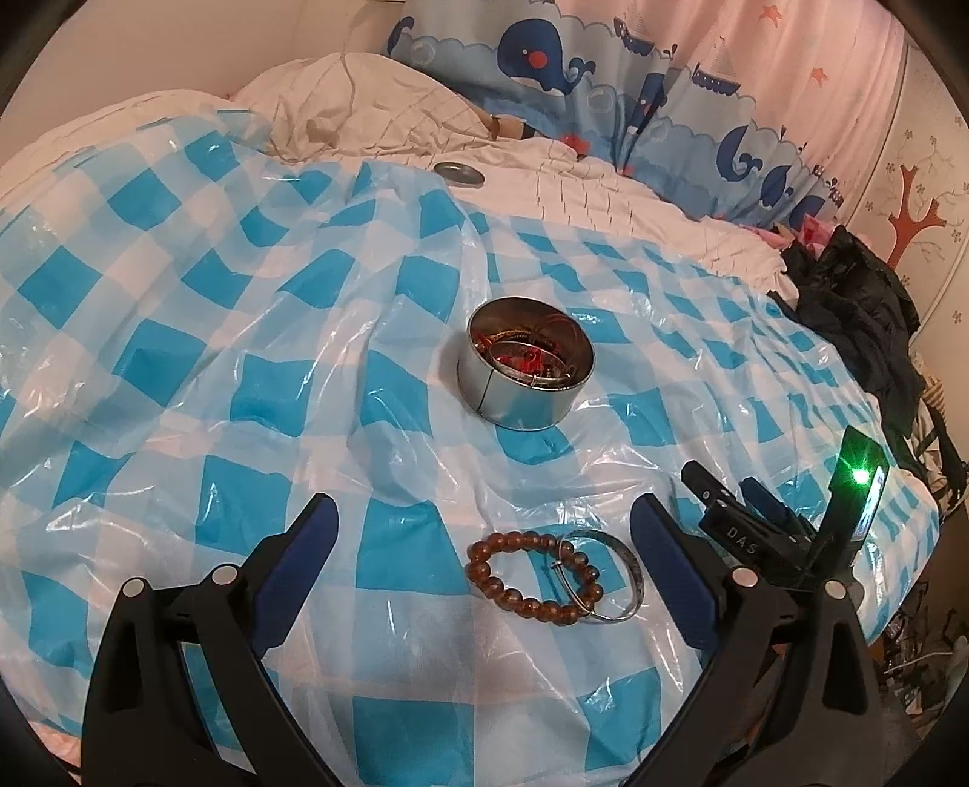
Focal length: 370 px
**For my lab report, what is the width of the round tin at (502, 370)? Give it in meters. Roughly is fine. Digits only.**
0.09

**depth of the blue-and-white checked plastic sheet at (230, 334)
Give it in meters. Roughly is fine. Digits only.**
0.23

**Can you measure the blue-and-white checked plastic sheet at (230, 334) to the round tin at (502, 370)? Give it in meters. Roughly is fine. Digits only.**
0.20

